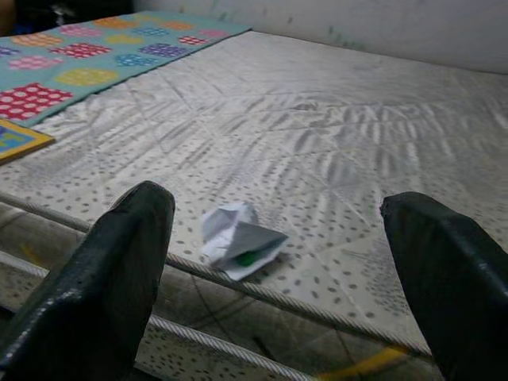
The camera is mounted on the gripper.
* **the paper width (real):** 8.5 cm
